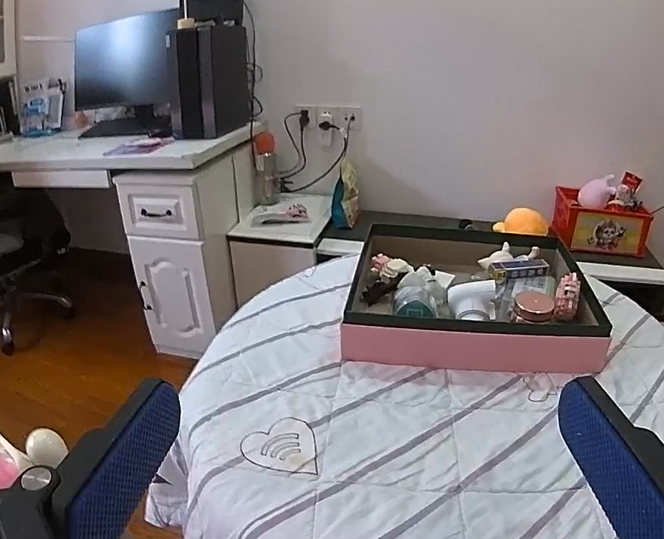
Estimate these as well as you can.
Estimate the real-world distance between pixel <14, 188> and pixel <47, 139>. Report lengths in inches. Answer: roughly 12.2 in
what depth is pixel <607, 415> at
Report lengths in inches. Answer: 3.3 in or so.
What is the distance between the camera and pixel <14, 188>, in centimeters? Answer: 150.2 cm, roughly.
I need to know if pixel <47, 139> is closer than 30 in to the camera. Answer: no
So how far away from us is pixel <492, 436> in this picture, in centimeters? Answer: It's 36.3 cm away.
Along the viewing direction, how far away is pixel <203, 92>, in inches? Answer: Its depth is about 51.9 in.
